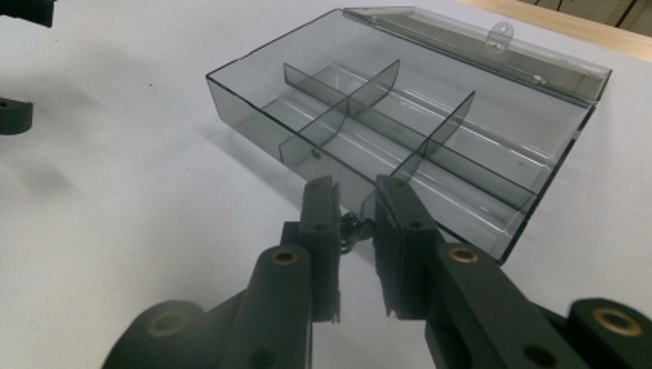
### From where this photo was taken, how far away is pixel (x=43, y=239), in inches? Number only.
7.1

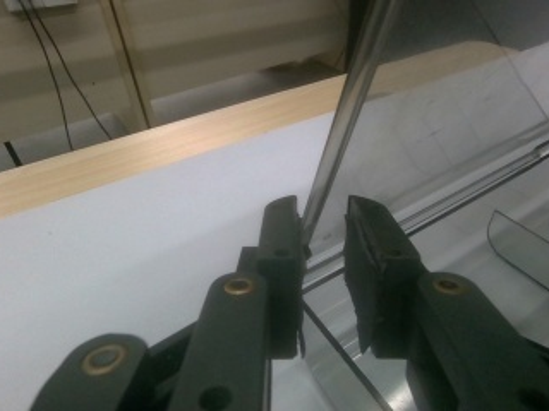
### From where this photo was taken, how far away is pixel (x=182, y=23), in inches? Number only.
50.1

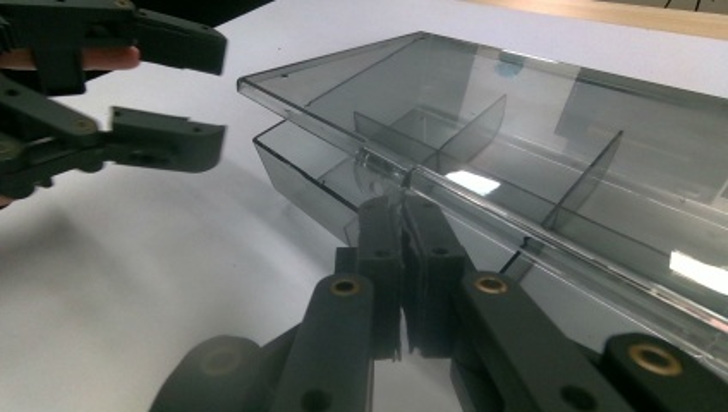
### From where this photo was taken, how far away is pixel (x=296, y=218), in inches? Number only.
7.7

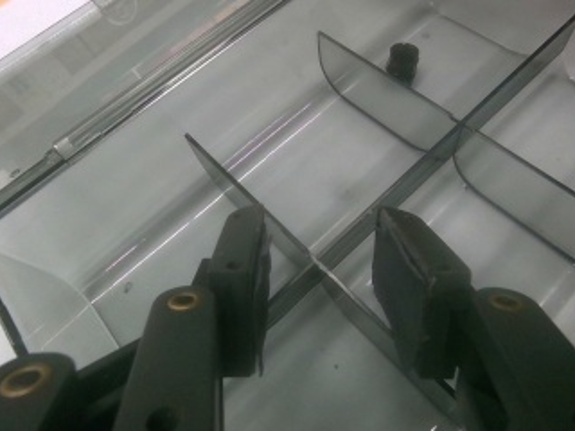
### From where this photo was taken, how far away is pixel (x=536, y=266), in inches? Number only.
4.6

